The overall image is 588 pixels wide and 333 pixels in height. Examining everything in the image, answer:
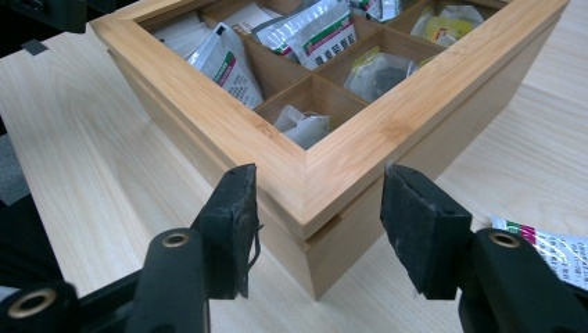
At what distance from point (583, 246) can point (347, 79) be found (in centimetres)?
17.3

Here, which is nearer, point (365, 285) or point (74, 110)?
point (365, 285)

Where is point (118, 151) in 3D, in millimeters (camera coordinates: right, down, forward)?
(-156, -13, 268)

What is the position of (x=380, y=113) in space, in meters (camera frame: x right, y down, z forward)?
(0.033, -0.020, 0.114)

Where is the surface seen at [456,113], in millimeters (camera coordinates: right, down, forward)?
(85, -28, 157)

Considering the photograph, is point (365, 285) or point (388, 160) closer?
point (388, 160)

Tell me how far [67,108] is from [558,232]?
0.436 meters

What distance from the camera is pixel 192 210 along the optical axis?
0.727ft

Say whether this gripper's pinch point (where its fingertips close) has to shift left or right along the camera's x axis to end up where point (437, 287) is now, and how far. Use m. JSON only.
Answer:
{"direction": "right", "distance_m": 0.026}

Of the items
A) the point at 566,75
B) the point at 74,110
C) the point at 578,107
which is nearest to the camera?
the point at 578,107

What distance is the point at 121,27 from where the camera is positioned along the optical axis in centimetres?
20.7

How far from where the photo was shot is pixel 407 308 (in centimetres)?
16.6

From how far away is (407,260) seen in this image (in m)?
0.081

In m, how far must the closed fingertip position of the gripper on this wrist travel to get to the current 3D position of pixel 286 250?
0.049

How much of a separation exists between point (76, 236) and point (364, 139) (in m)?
0.224

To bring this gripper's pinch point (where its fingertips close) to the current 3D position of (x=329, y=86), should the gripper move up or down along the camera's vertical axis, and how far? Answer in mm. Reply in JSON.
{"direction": "up", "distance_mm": 53}

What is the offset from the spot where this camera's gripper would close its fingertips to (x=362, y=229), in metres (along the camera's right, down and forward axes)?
(0.026, 0.025, 0.039)

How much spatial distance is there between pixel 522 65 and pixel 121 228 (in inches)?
11.92

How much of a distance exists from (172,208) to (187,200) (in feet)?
0.040

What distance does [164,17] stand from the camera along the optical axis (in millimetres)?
234

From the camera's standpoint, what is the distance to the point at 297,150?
4.04 inches

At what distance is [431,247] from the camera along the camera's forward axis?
7.0cm

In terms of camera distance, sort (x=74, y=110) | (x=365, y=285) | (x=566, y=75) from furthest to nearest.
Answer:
(x=74, y=110) → (x=566, y=75) → (x=365, y=285)

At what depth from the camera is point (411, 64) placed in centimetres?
18.3

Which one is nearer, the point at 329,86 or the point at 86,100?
the point at 329,86

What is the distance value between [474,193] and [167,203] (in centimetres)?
22.1

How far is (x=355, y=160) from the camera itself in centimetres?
9.6
